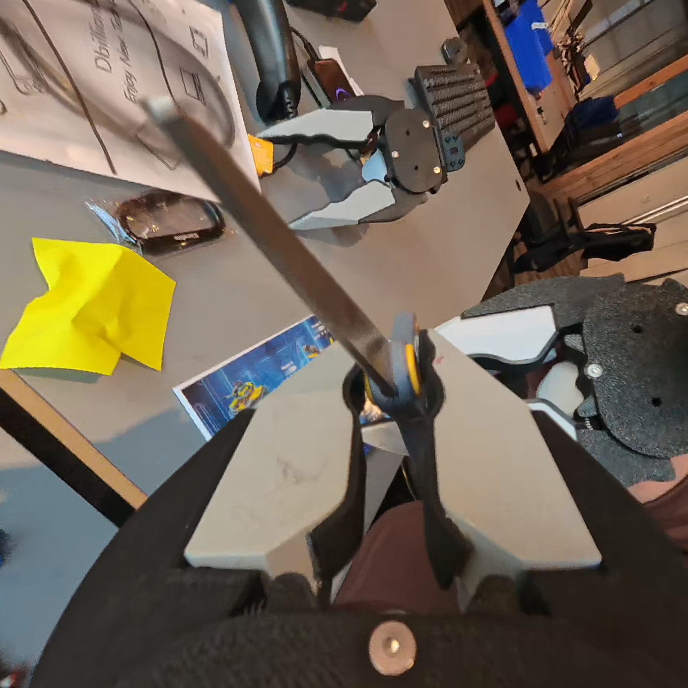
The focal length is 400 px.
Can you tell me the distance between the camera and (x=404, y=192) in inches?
14.82

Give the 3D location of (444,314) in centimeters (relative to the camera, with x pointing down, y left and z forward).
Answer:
(-3.7, -14.2, 53.9)

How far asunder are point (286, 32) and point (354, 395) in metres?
0.369

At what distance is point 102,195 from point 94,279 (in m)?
0.060

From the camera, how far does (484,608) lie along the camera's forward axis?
52mm

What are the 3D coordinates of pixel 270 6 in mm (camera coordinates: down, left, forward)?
(-270, 54, 354)

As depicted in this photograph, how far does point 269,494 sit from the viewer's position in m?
0.075

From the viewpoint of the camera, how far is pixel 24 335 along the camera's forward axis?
0.696 ft

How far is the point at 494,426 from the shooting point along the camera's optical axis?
0.277 ft

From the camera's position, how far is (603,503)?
6.5 cm

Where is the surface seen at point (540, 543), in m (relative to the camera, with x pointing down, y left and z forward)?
(0.033, -0.033, 0.060)

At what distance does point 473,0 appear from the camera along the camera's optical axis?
4453mm

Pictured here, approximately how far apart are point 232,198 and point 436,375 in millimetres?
62

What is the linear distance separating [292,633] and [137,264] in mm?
247

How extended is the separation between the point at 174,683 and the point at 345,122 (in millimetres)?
389

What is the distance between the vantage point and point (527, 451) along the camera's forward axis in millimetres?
77

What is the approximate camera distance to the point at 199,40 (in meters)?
0.338

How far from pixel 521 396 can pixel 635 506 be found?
0.458ft
